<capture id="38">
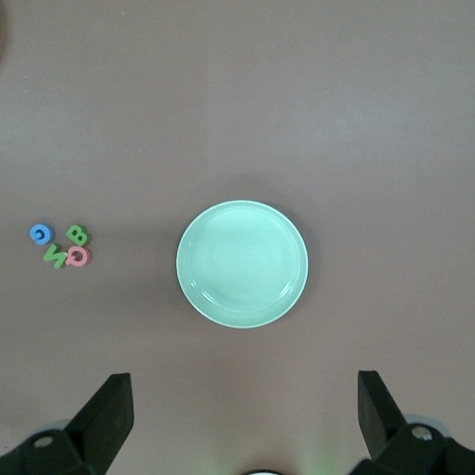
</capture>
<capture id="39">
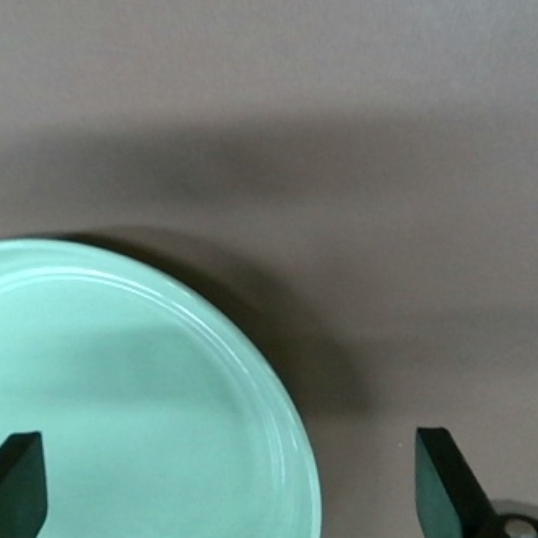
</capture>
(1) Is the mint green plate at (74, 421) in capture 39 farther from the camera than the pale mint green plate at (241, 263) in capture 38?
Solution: No.
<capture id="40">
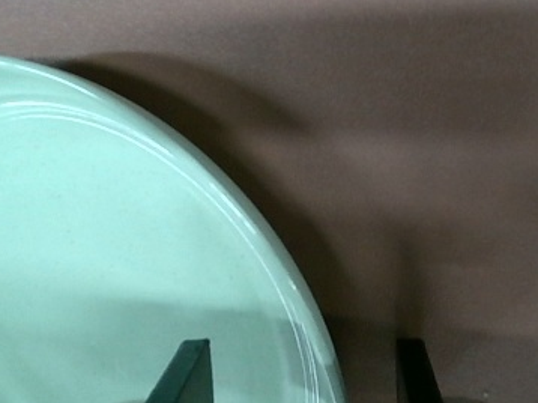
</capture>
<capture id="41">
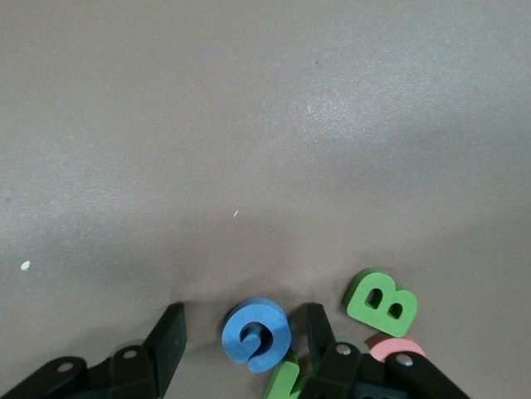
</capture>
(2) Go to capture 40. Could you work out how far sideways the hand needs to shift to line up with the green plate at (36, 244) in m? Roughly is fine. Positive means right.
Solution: -0.09
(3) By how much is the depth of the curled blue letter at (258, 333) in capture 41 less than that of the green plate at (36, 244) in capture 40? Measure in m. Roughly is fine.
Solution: 0.03
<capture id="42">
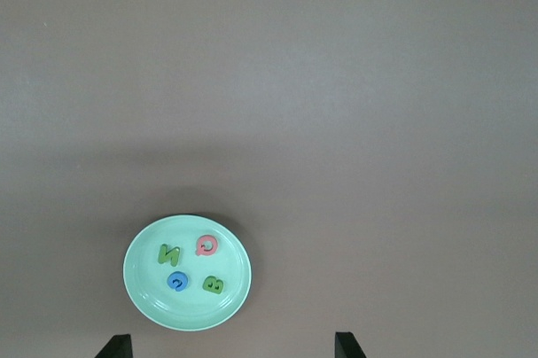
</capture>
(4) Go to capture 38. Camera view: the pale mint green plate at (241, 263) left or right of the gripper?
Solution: left
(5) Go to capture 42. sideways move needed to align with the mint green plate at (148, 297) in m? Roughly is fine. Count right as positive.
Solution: -0.16
